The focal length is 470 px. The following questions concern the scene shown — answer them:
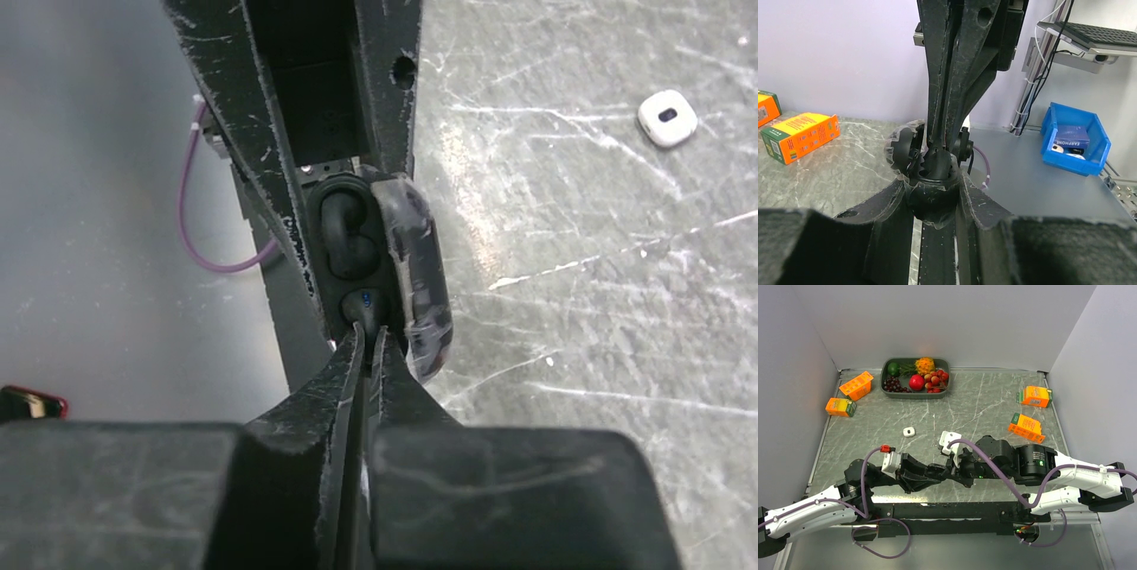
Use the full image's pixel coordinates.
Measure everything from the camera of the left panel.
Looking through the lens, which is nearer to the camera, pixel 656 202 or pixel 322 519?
pixel 322 519

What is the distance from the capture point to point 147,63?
530 mm

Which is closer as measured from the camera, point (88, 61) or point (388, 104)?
point (388, 104)

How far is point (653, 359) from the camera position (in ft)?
1.45

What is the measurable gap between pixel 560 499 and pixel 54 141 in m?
0.65

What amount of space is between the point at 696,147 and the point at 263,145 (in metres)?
0.49

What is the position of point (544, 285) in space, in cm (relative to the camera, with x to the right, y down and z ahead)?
(15.5, 0.2, 46.1)

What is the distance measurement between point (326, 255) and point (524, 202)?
1.220 feet

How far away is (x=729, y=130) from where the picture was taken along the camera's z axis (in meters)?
0.47

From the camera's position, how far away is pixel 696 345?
1.447ft

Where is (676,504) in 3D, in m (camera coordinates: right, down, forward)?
(0.264, 0.201, 0.420)

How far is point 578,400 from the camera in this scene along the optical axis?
1.446 ft

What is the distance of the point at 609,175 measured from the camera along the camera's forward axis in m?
0.47

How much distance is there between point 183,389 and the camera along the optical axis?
0.47 meters

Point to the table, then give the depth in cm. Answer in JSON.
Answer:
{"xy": [568, 213], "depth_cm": 47.0}

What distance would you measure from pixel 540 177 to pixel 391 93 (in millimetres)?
377

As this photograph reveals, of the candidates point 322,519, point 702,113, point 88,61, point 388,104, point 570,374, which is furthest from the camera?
point 88,61

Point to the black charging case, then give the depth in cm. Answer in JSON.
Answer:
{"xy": [414, 275], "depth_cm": 12.9}

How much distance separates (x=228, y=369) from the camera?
46.6 cm
